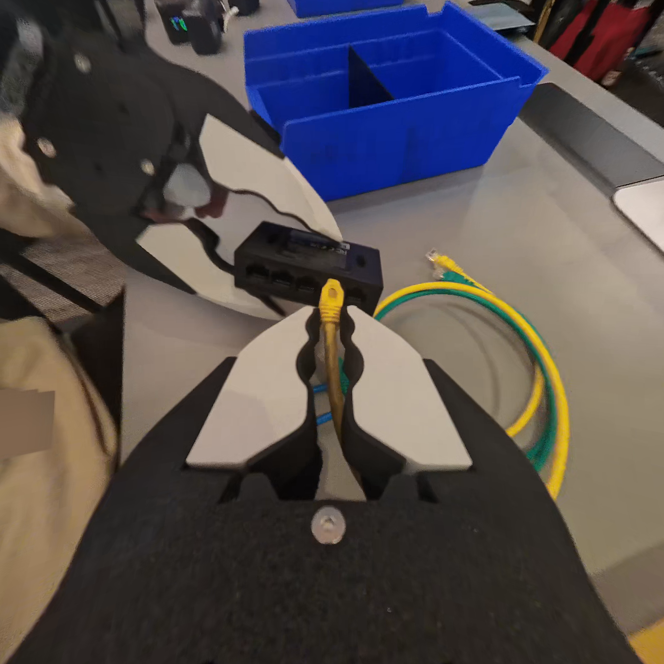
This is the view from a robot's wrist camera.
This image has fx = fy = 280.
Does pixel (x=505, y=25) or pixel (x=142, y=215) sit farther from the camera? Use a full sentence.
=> Comparing how far pixel (x=505, y=25) and pixel (x=142, y=215) are from the camera, the farther is pixel (x=505, y=25).
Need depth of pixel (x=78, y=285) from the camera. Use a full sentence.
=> The z-distance from the camera to pixel (x=78, y=285) is 112 centimeters.
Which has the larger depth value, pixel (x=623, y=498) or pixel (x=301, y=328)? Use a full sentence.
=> For pixel (x=623, y=498) versus pixel (x=301, y=328), the deeper object is pixel (x=623, y=498).
